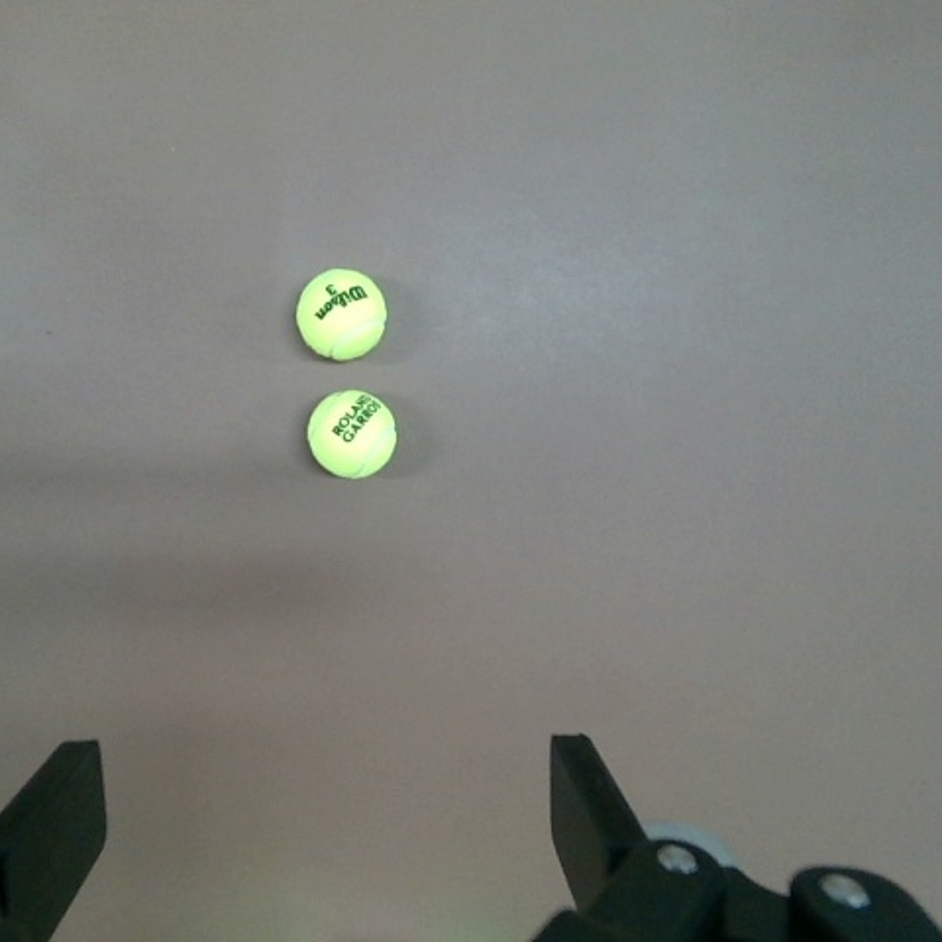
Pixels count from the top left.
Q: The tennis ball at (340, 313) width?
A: approx. 66 mm
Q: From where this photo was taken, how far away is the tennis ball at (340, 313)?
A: approx. 559 mm
